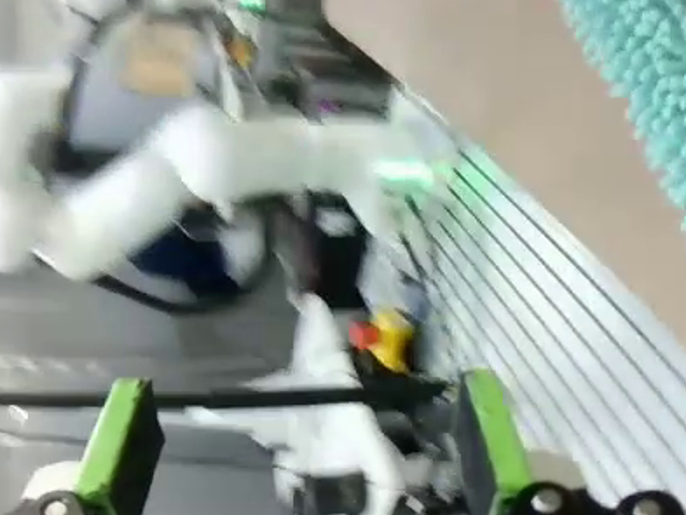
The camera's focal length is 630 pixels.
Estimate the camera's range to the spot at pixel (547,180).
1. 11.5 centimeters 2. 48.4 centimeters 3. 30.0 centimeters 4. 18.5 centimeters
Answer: 2. 48.4 centimeters
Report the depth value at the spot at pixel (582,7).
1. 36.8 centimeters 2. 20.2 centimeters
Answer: 1. 36.8 centimeters
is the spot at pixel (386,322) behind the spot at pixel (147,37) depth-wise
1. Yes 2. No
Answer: 2. No
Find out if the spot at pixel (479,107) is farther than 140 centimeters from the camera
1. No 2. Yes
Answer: 1. No
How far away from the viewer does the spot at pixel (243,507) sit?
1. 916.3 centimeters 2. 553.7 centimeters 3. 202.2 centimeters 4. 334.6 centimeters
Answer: 4. 334.6 centimeters
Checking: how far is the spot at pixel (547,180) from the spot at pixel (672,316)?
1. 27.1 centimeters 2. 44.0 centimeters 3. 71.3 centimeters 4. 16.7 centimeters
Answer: 4. 16.7 centimeters
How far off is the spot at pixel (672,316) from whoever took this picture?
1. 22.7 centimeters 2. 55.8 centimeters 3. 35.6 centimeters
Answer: 3. 35.6 centimeters
